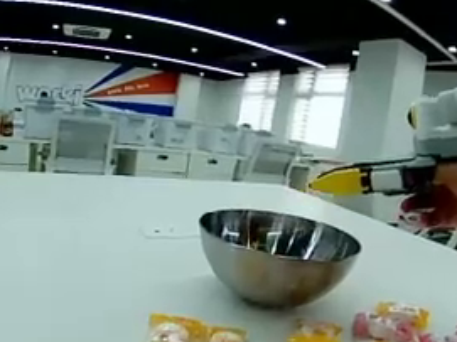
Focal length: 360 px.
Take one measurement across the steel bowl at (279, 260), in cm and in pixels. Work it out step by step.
Physical span ≈ 15.9 cm
Edges: (203, 248), (348, 272)
Apparent span = √((348 - 203)² + (272 - 248)²) = 147 px
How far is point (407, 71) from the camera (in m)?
4.22
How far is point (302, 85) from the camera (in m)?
6.01
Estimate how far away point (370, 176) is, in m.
0.36
